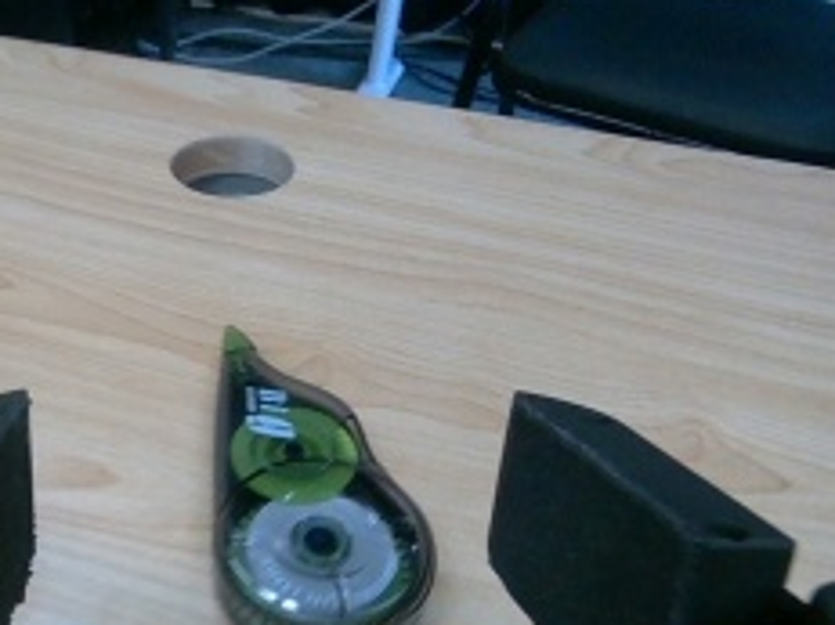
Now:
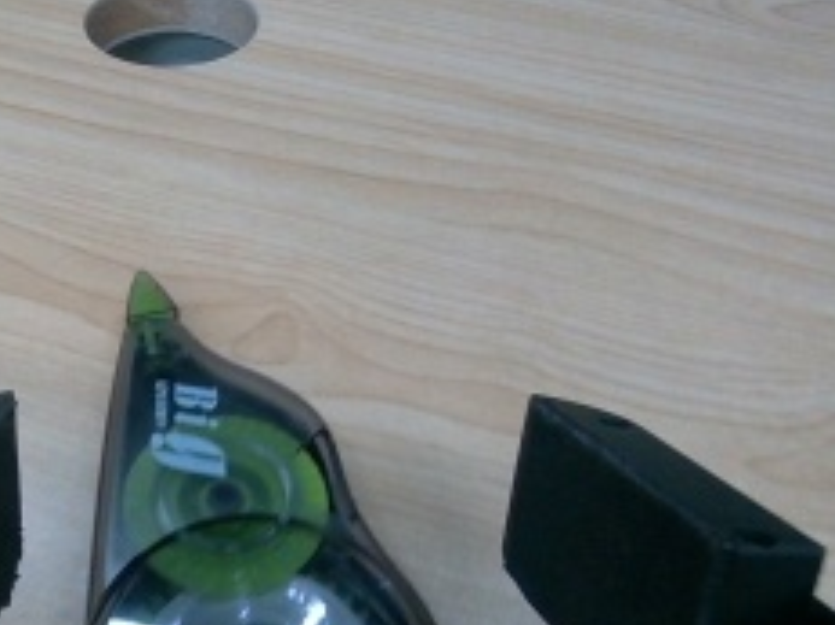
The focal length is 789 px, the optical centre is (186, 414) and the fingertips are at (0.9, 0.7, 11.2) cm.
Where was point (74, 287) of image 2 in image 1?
[179, 338]
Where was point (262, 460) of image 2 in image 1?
[314, 431]
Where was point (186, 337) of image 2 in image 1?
[261, 364]
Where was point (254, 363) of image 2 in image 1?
[306, 380]
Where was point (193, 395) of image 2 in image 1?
[270, 395]
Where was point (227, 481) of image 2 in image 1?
[295, 441]
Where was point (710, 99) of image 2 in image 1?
[613, 223]
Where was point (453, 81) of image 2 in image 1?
[434, 209]
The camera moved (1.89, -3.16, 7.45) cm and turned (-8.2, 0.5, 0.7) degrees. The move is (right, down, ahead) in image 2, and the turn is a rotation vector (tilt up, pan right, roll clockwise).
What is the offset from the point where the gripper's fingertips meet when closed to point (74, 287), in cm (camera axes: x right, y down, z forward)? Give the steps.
Same point in image 1: (179, 338)
Lens distortion: small
With the camera's turn undone = (179, 338) rotated by (8.2, -0.5, -0.7) degrees = (170, 222)
Parallax in x = 170 − 74 = 96 px
Pixels from centre = 170 − 186 = -16 px
Depth = (focal length × move right − pixels from centre × move ahead) ÷ parallax = (789 × 1.89 − (-16) × 7.45) ÷ 96 = (1491.21 − (-119.2)) ÷ 96 = 1610.41 ÷ 96 = 16.8 cm
Right of the camera = (x − centre x) × depth ÷ focal length = (74 − 186) × 16.8 ÷ 789 = -2.4 cm
Down from the camera = (y − centre y) × depth ÷ focal length = (287 − 414) × 16.8 ÷ 789 = -2.7 cm
Offset = (right, down, depth) − fingertips = (-2.4, -2.7, 16.8) − (0.9, 0.7, 11.2) = (-3.3, -3.4, 5.6) cm
Is that point where the fingertips would close? no
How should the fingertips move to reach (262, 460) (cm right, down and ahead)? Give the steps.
Same point in image 1: (314, 431)
Lens distortion: small
With the camera's turn undone = (314, 431) rotated by (8.2, -0.5, -0.7) degrees = (307, 316)
Parallax in y = 316 − 460 = -144 px
Pixels from centre = 316 − 414 = -98 px
Depth = (focal length × move down − pixels from centre × move ahead) ÷ parallax = (789 × (-3.16) − (-98) × 7.45) ÷ (-144) = (-2493.24 − (-730.1)) ÷ (-144) = -1763.14 ÷ (-144) = 12.2 cm
Right of the camera = (x − centre x) × depth ÷ focal length = (262 − 186) × 12.2 ÷ 789 = 1.2 cm
Down from the camera = (y − centre y) × depth ÷ focal length = (460 − 414) × 12.2 ÷ 789 = 0.7 cm
Offset = (right, down, depth) − fingertips = (1.2, 0.7, 12.2) − (0.9, 0.7, 11.2) = (0.3, 0.0, 1.0) cm
Is that point where the fingertips would close? maybe
